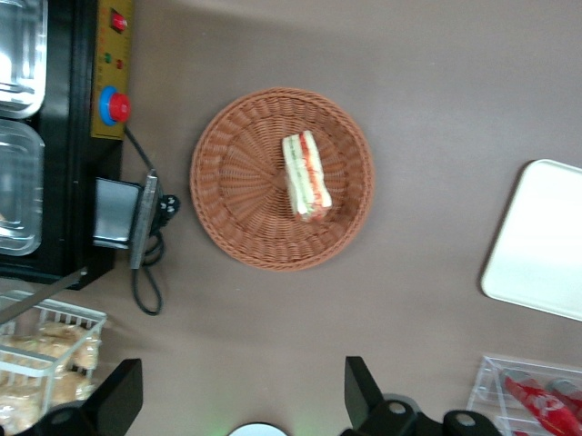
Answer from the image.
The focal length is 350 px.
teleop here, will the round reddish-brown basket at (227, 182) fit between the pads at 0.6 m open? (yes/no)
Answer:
yes
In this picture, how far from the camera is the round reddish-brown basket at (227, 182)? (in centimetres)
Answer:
59.9 cm
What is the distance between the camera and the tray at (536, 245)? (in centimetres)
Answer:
63.4 cm
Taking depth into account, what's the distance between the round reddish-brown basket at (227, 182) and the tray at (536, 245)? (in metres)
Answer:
0.565 m
